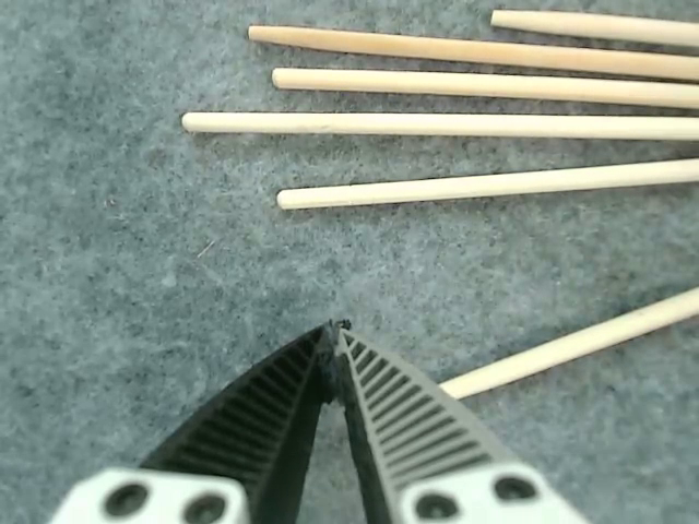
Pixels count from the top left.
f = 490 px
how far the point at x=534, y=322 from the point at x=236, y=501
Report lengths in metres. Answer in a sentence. A straight line from the point at x=534, y=322 to the point at x=236, y=501 would be 0.092 metres long.
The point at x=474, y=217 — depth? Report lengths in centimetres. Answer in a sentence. The point at x=474, y=217 is at a depth of 13.6 centimetres.
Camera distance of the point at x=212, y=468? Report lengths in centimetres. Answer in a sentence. The point at x=212, y=468 is at a depth of 8.3 centimetres.
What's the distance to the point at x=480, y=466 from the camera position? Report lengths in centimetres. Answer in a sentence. The point at x=480, y=466 sits 7.8 centimetres from the camera.
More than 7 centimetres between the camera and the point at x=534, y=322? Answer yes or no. yes
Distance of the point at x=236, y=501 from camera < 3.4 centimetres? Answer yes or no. no
